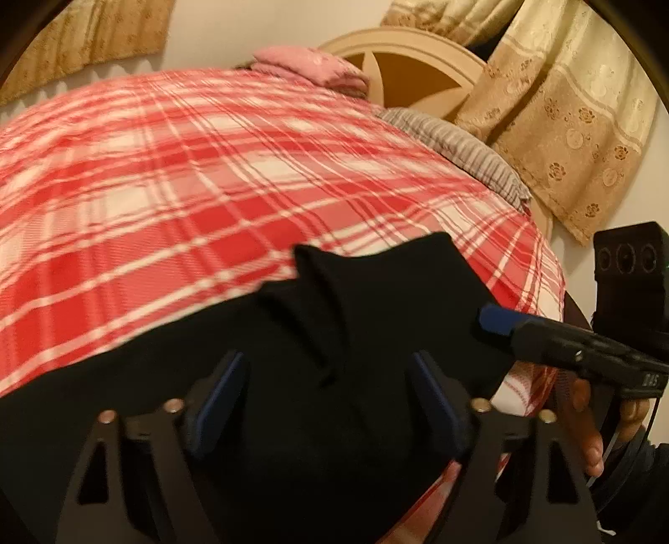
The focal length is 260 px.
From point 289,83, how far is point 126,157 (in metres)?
0.928

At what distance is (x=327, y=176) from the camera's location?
292 mm

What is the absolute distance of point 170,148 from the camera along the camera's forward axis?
237mm

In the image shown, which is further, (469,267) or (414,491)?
(469,267)

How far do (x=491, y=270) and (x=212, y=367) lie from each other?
271 mm

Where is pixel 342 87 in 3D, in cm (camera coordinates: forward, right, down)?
(95.0, 7.7, -94.5)

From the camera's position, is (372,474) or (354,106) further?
(354,106)

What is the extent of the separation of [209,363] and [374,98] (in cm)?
149.3

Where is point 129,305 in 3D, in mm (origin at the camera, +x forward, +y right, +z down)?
(119, -116, 12)

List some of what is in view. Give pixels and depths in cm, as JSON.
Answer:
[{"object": "striped pillow", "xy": [460, 151], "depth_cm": 66.9}, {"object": "red plaid bedspread", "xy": [188, 168], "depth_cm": 22.2}]

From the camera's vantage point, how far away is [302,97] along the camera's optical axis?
2.052 ft

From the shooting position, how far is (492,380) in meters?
0.154

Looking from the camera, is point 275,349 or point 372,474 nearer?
point 372,474

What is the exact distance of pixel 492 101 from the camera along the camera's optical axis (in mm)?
658

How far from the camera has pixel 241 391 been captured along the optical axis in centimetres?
10.2

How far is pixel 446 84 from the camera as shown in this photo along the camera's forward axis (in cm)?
81.1

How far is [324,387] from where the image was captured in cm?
12.4

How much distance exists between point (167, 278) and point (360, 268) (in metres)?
0.129
